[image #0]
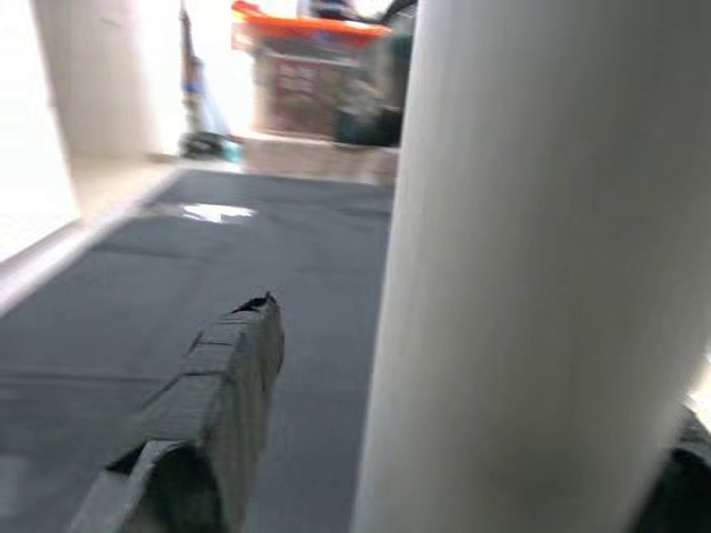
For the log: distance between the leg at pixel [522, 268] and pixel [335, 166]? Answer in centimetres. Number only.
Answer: 119.7
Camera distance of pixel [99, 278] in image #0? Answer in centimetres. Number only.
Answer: 46.4
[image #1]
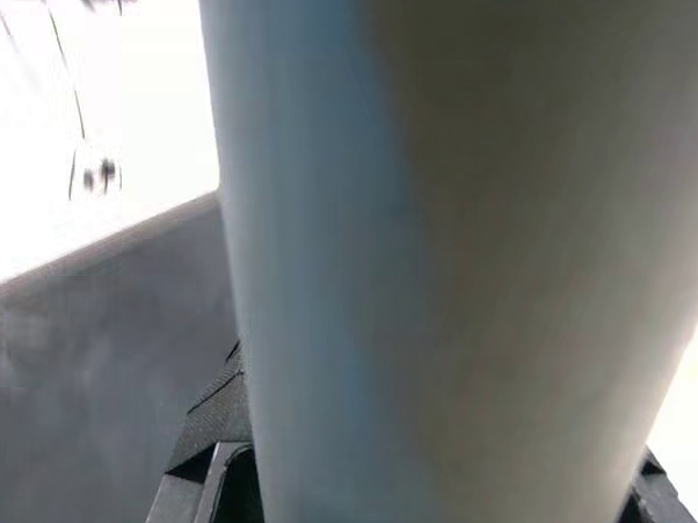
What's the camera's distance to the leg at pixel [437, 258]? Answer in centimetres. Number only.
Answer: 4.5
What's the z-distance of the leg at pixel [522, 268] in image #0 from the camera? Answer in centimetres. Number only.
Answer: 4.6
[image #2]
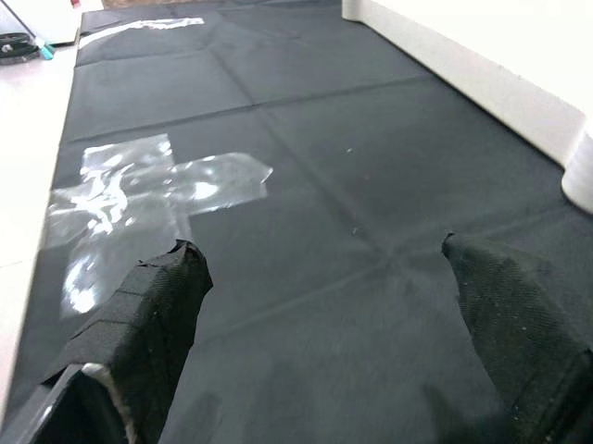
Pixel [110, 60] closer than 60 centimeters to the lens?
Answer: yep
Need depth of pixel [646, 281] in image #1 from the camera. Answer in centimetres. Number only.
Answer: 4.7
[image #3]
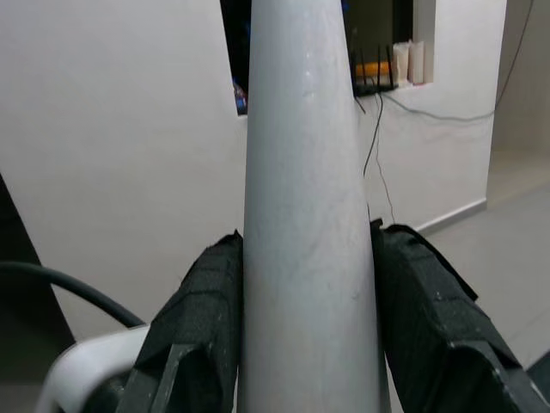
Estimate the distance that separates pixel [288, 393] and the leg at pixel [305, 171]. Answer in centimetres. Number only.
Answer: 4.9
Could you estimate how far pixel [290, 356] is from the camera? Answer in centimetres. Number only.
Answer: 7.5
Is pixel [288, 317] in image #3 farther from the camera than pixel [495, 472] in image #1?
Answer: yep
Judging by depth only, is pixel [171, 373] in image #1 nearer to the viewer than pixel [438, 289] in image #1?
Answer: nope
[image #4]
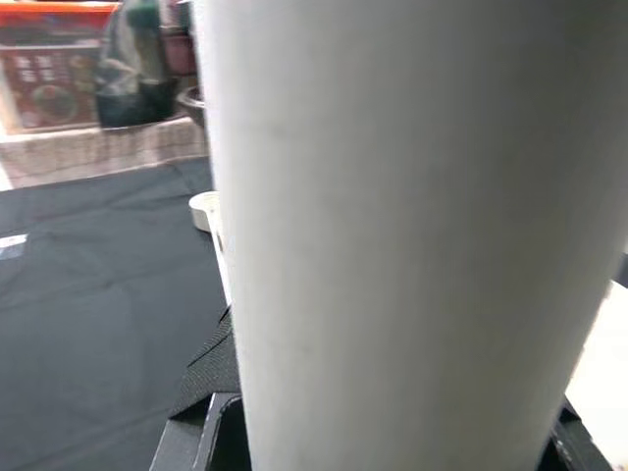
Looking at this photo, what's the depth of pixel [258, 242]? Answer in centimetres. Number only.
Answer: 5.0
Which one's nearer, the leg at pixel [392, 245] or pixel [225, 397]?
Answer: leg at pixel [392, 245]
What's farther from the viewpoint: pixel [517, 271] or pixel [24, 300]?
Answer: pixel [24, 300]
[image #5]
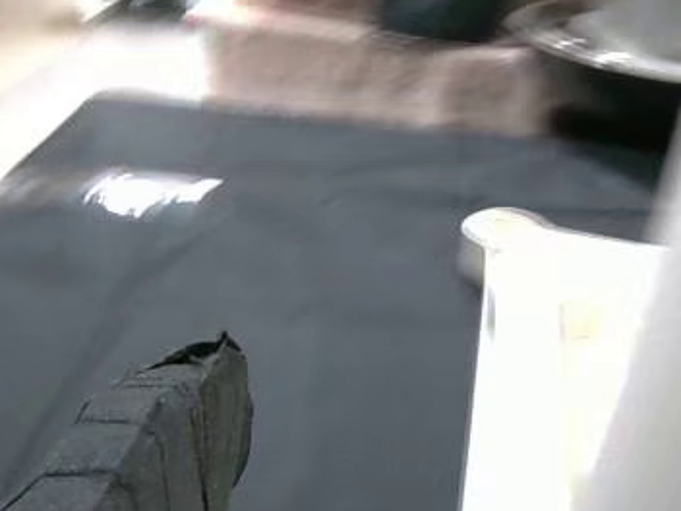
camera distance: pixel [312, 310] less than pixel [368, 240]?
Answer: yep
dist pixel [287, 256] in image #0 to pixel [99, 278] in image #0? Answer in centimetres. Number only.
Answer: 20.0
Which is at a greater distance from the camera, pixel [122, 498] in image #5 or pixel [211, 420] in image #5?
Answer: pixel [211, 420] in image #5
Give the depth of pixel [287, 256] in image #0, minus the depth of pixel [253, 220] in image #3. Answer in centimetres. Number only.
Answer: 45.0
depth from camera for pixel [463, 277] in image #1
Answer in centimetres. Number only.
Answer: 4.5
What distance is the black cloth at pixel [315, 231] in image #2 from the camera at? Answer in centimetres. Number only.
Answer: 20.3
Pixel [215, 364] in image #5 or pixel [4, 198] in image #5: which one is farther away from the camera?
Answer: pixel [4, 198] in image #5
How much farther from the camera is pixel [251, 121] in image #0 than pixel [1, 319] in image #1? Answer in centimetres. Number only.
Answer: 89.9
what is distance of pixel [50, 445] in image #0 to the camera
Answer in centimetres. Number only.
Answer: 28.3
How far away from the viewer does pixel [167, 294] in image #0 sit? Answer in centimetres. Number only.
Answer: 44.6
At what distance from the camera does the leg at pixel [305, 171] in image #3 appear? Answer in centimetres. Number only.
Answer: 8.4
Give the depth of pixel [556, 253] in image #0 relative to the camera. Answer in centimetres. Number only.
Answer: 4.5
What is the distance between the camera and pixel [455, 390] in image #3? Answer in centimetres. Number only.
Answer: 6.0
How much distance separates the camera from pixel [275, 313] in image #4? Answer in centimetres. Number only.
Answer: 5.3
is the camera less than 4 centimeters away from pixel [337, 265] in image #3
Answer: nope
